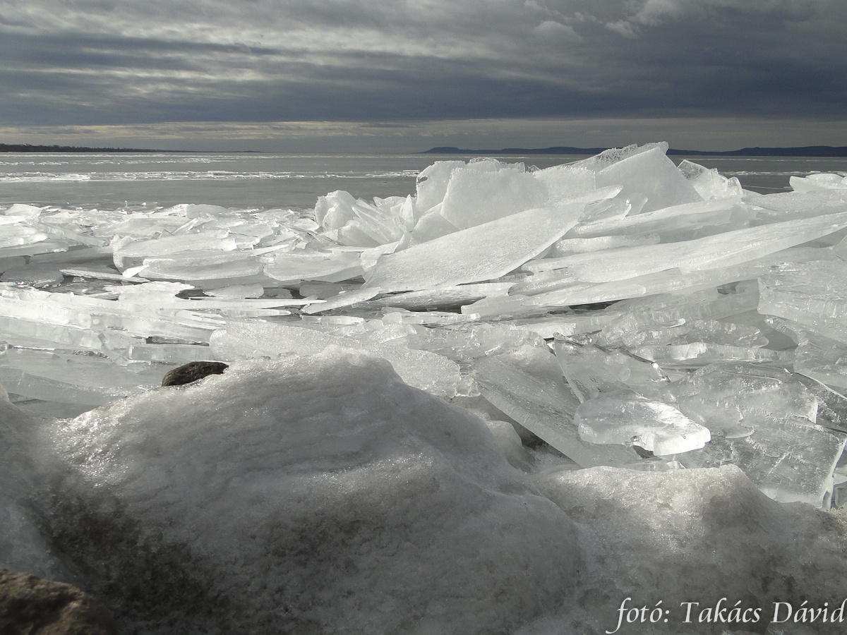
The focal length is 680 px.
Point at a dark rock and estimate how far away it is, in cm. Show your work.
Location: (193, 372)
Endpoints: (161, 380), (228, 364)
Span in pixels = sqrt((228 - 161)**2 + (380 - 364)**2) = 69 px
Actual span ~ 15.5 cm
Depth = focal length * actual span / span in pixels = 680 * 15.5 / 69 = 152.8 cm
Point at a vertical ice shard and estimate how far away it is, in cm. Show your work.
Location: (543, 411)
Endpoints: (478, 363), (625, 464)
Span in pixels = sqrt((625 - 478)**2 + (464 - 363)**2) = 178 px
Actual span ~ 43.4 cm
Depth = focal length * actual span / span in pixels = 680 * 43.4 / 178 = 165.8 cm
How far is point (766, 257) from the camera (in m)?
2.254
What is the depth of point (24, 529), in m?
1.013
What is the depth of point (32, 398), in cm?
174.9
